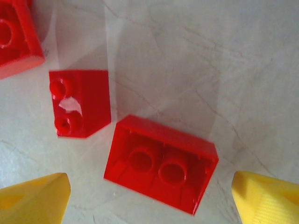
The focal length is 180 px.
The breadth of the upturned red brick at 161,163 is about 4.7 centimeters.
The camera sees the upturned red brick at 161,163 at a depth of 8.7 centimeters.
